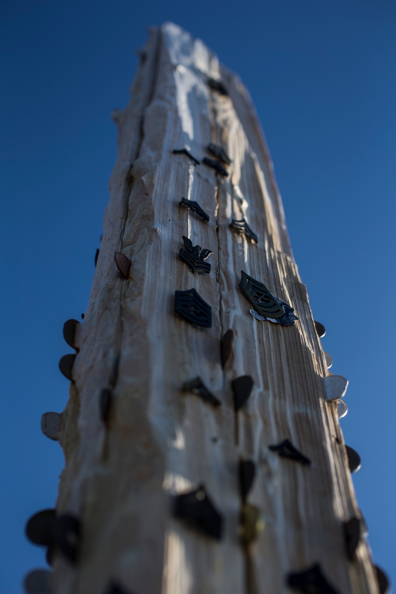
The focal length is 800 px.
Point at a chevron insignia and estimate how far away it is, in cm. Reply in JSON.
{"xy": [198, 512], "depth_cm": 35.8}
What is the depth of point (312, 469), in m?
0.41
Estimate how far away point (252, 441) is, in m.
0.41
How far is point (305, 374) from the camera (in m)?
0.47
